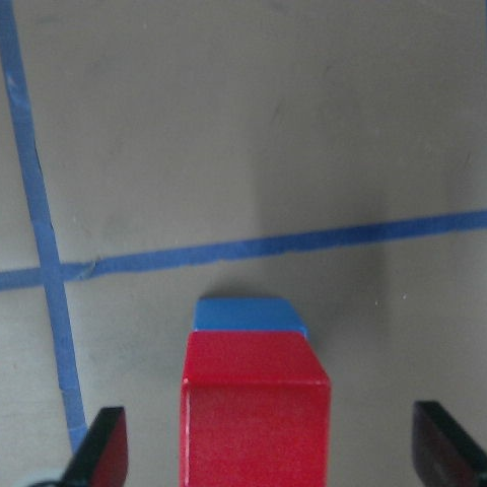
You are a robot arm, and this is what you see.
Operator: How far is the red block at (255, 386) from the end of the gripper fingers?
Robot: 1.5 centimetres.
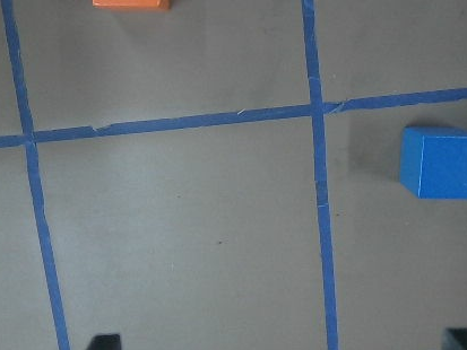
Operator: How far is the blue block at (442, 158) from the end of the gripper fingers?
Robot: 28.1 centimetres.
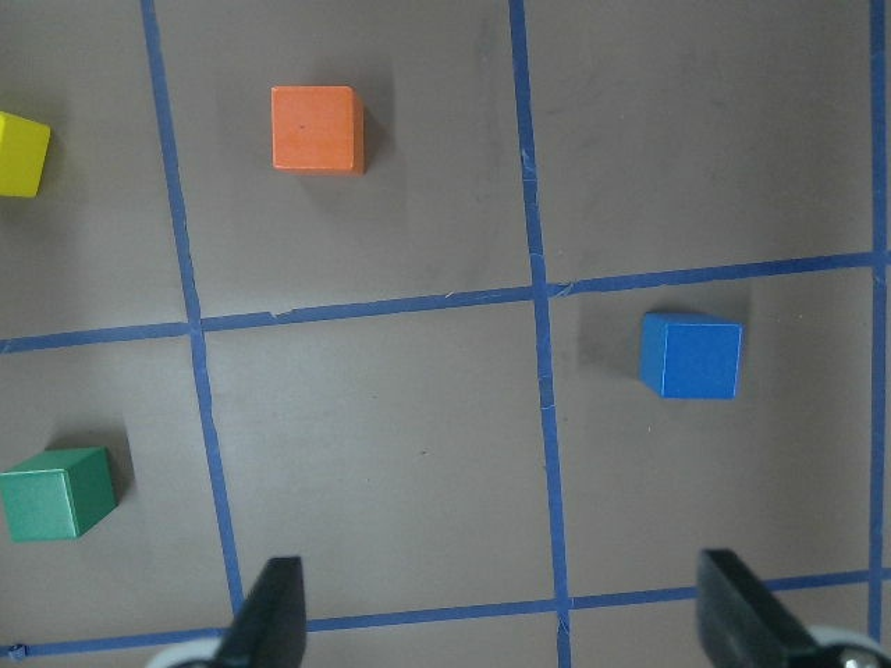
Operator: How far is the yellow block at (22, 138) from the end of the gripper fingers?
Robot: 42.2 centimetres.
